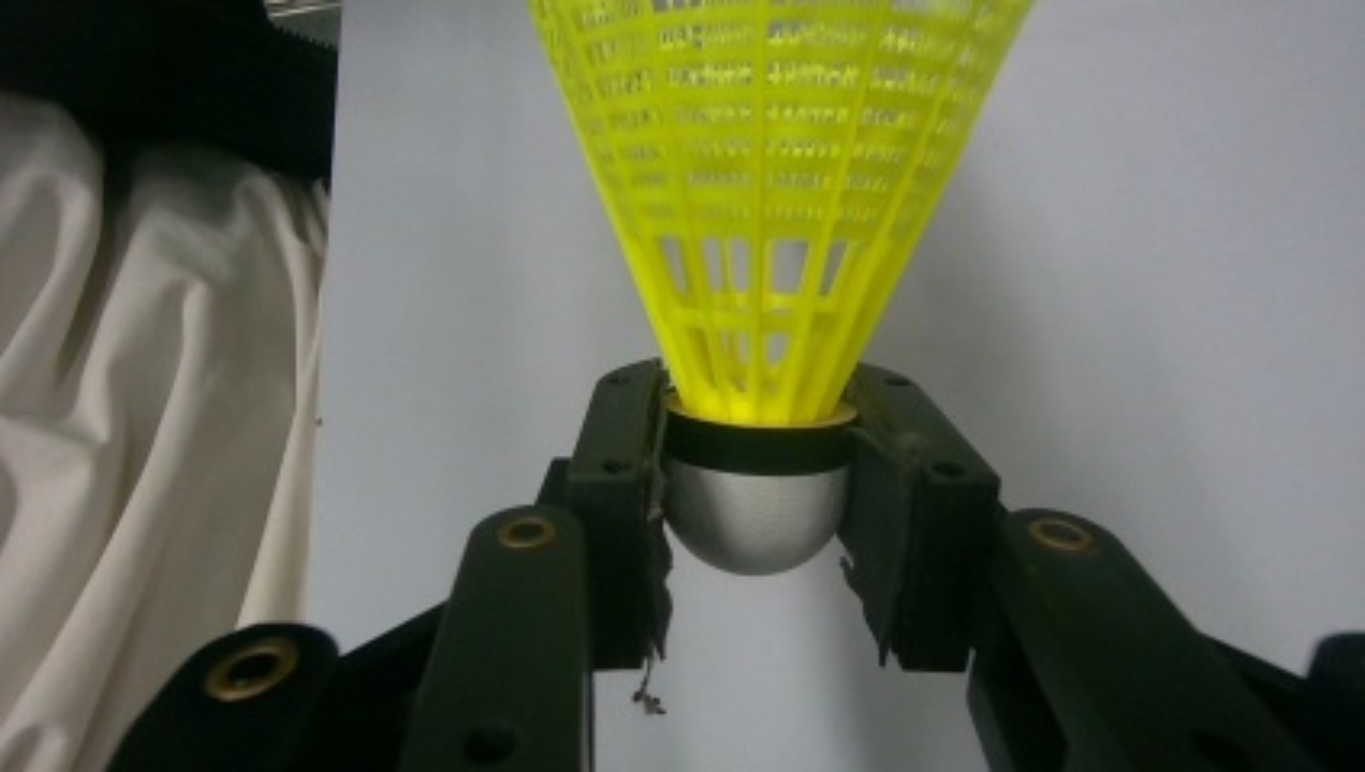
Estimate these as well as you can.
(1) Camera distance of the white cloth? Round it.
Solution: approximately 9 inches
